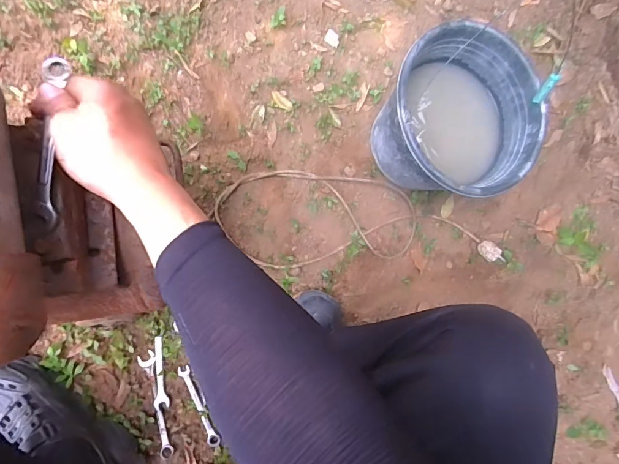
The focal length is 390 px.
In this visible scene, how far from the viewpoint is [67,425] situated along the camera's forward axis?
0.567 m

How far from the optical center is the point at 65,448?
546 millimetres

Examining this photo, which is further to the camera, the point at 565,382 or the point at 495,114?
the point at 565,382

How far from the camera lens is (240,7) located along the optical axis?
2.441 ft

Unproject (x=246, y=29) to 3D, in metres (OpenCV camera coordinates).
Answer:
(-0.120, -0.389, 0.748)

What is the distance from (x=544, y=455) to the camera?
0.324 metres

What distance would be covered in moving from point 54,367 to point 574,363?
102.2 centimetres

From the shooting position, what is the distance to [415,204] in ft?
2.641

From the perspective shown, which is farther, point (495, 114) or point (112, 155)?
point (495, 114)

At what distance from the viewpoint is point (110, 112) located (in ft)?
0.948

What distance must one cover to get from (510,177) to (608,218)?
423mm

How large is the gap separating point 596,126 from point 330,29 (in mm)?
615

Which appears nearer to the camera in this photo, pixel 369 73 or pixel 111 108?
pixel 111 108

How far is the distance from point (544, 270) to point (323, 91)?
0.608m

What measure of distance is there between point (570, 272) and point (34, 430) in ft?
3.401

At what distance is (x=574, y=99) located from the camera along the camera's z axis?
0.846 meters

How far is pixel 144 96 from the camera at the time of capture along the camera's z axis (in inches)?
27.27

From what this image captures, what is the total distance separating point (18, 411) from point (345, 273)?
565mm

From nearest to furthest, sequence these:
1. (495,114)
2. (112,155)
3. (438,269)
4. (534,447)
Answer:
1. (112,155)
2. (534,447)
3. (495,114)
4. (438,269)

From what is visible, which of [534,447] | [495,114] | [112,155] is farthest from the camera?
[495,114]

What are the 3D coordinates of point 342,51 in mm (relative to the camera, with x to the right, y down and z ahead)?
(66, -361, 780)

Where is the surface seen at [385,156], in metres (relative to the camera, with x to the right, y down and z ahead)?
(0.141, -0.141, 0.729)

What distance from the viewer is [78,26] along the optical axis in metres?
0.676
